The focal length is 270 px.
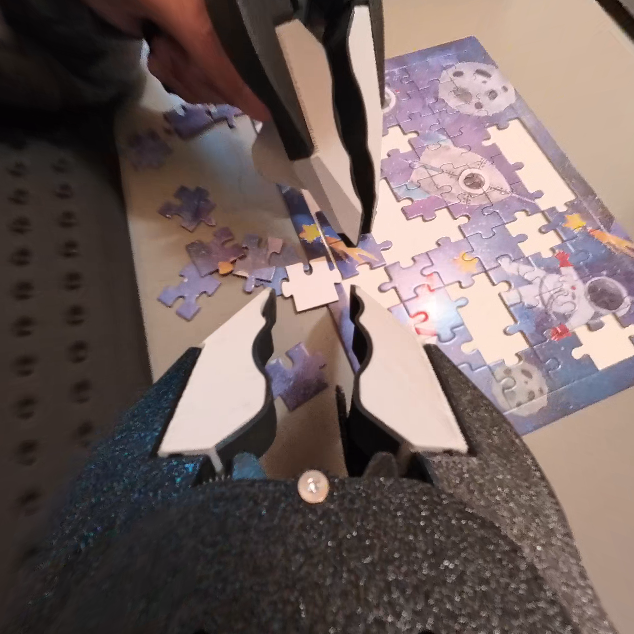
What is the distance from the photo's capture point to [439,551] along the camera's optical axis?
1.70 inches

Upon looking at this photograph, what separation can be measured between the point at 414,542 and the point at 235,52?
0.472 ft

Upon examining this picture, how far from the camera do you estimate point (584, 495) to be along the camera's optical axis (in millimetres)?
144

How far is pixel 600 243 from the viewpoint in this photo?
18.5 cm

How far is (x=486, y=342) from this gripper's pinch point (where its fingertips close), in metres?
0.112

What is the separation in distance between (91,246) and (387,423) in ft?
0.634

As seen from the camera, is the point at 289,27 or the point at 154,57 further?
the point at 154,57

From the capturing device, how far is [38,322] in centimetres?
14.3

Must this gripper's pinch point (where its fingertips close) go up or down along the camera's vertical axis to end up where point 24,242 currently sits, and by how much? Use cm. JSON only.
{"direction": "up", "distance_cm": 2.8}

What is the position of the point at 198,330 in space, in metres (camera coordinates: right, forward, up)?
(-0.074, 0.166, -0.009)

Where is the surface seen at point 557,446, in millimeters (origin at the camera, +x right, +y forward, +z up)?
(136, 151, -73)

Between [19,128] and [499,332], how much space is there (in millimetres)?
341

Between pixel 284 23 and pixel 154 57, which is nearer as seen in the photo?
pixel 284 23

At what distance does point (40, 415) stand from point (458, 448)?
0.599 ft

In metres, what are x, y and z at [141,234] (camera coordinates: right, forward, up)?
(-0.121, 0.184, 0.057)

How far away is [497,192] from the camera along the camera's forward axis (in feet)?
0.641

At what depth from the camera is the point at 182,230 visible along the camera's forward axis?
0.609 feet

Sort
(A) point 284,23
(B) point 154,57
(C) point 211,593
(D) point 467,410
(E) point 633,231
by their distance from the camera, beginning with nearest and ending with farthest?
(C) point 211,593, (D) point 467,410, (A) point 284,23, (B) point 154,57, (E) point 633,231

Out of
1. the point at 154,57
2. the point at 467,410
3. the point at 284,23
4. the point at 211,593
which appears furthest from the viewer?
the point at 154,57

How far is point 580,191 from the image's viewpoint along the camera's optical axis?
0.196 meters

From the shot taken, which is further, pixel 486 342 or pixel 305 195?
pixel 305 195

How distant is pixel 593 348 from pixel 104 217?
0.321 meters

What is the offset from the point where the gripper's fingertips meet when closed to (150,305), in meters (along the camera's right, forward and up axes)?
(-0.106, 0.018, -0.008)

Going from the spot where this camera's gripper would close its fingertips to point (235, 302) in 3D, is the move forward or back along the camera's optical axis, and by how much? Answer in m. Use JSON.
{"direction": "forward", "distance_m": 0.020}

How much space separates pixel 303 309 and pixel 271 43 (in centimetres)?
11.8

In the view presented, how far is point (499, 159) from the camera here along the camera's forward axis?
0.666 ft

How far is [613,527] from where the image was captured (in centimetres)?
14.1
